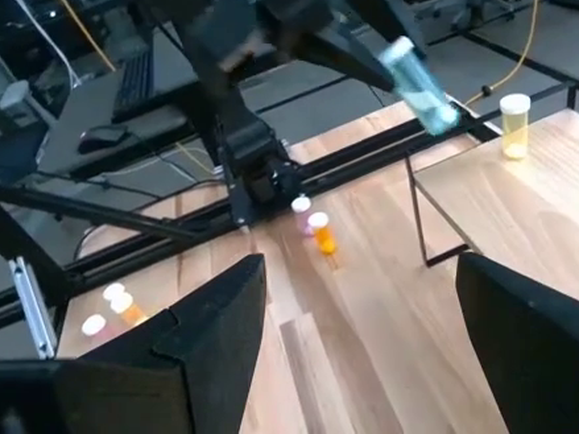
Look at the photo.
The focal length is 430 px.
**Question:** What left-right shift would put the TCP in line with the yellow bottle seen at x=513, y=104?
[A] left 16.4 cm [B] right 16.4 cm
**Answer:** [B] right 16.4 cm

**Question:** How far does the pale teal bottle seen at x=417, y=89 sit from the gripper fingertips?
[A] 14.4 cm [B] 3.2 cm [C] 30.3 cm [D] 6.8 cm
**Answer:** [A] 14.4 cm

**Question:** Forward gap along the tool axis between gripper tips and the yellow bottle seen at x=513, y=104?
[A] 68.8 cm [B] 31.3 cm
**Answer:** [B] 31.3 cm

